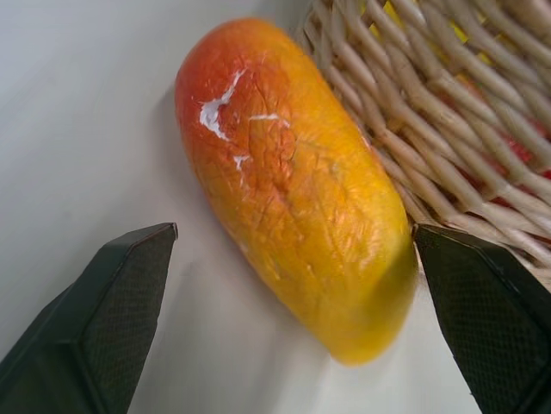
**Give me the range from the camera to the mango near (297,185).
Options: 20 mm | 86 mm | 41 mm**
86 mm

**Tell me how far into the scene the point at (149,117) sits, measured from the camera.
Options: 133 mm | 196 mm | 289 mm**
133 mm

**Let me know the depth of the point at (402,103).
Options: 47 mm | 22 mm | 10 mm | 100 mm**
100 mm

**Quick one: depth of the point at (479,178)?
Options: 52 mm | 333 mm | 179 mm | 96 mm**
96 mm

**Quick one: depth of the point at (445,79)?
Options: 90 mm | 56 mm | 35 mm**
90 mm

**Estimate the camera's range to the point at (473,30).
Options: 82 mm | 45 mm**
82 mm

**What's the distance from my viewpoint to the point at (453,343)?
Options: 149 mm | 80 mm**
80 mm

